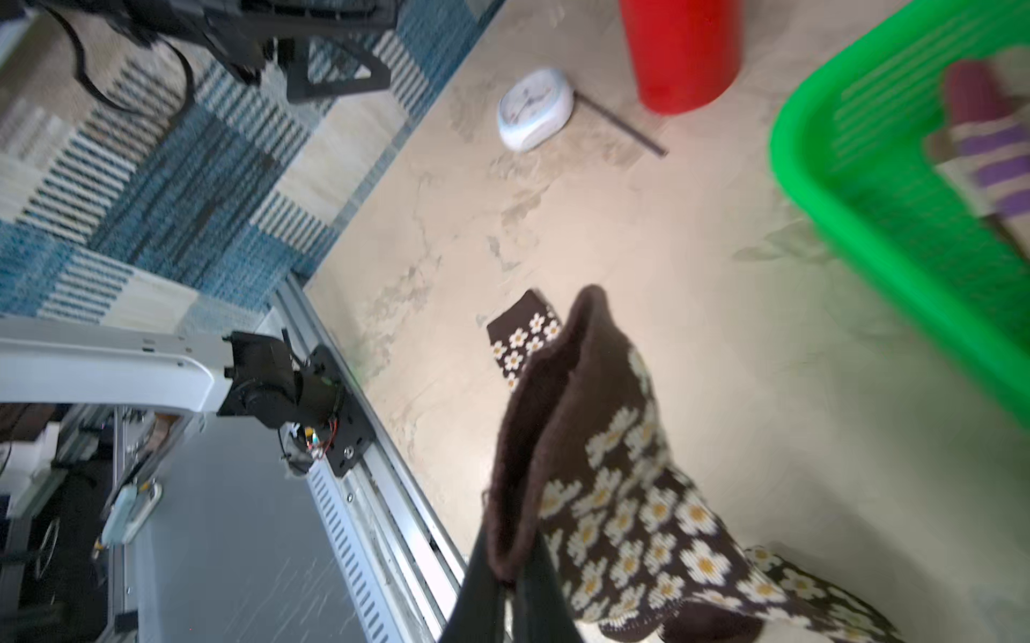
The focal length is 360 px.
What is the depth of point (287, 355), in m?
0.45
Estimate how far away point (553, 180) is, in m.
0.46
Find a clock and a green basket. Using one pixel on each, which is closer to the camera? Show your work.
Clock: at (534, 108), depth ≈ 46.7 cm
Green basket: at (853, 168), depth ≈ 28.9 cm
Compare the depths: 28.9 < 46.7
Closer: green basket
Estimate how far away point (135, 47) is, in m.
0.46
